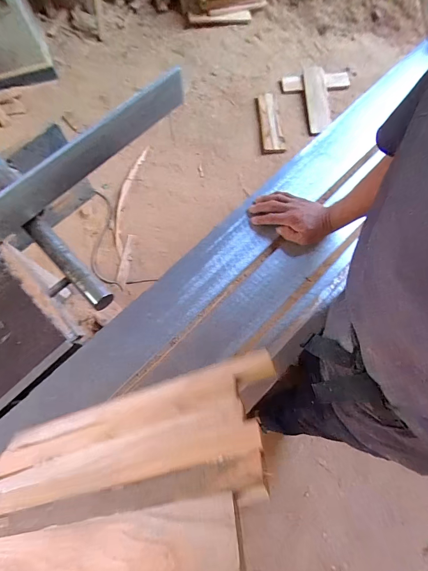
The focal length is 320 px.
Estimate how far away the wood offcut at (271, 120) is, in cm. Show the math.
Edge pixels: (267, 93), (274, 153)
Real size ≈ 31.3 cm
Apparent size = √((274 − 267)² + (153 − 93)²) = 60 px
Distance from the camera = focal length × real size / apparent size = 320 × 31.3 / 60 = 166.9 cm
